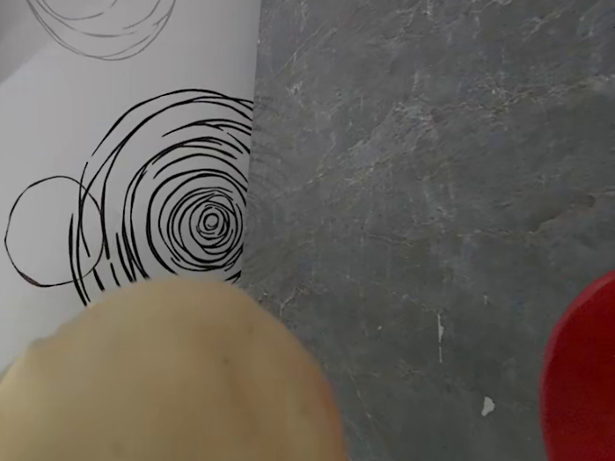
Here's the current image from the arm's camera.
Seen from the camera, the point at (16, 237) lies at a depth of 0.619 meters.
In this image, the depth of the point at (157, 318) is roughly 0.083 meters.
The distance from the camera to the point at (562, 70) is 0.307 meters.
The point at (562, 70) and the point at (157, 318) are 0.273 meters apart.
The actual distance between the point at (16, 237) and the point at (483, 109) is close to 0.505 meters.
The point at (296, 259) appears at a camera distance of 0.548 meters.
The point at (483, 109) appears at a camera distance of 0.349 meters.
